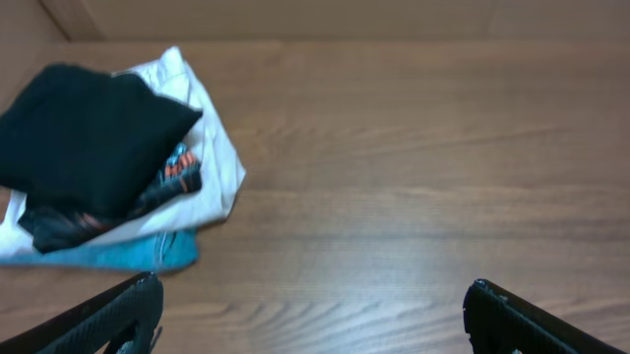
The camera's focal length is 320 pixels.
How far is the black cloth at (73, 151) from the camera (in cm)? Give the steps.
Real size ≈ 20.5 cm
Edge pixels: (31, 208), (132, 74)
Apparent size = √((132 − 31)² + (208 − 74)²) = 168 px
Depth = focal length × real size / apparent size = 320 × 20.5 / 168 = 39.0 cm
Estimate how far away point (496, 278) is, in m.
0.408
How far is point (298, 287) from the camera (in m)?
0.402
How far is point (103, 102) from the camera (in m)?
0.384
